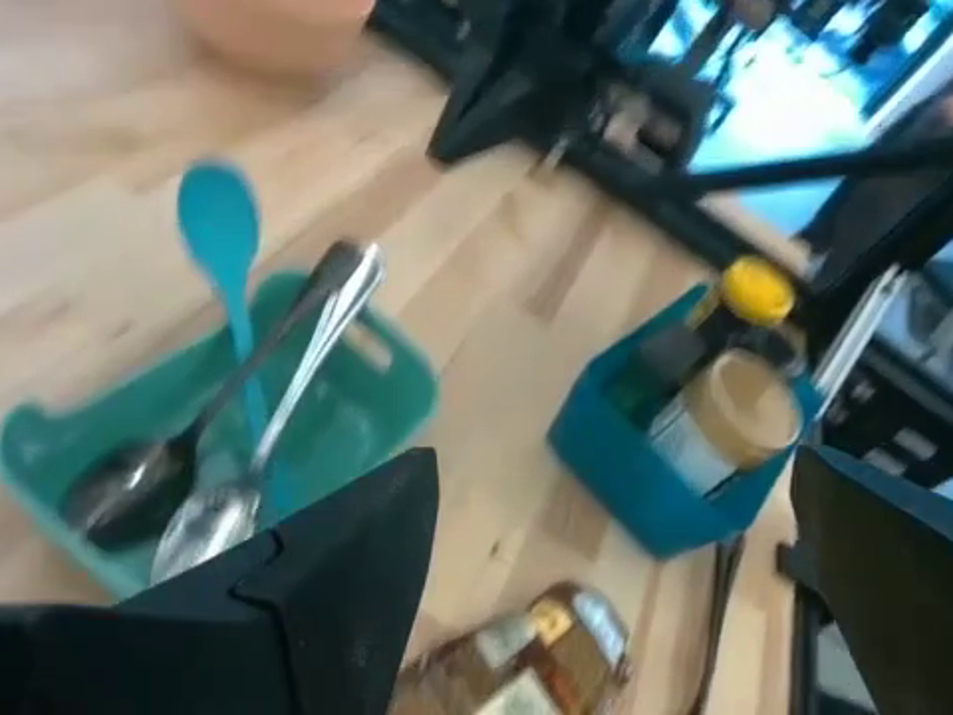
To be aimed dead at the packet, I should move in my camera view down.
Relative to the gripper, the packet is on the left.
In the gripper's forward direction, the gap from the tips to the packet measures 13.5 cm.
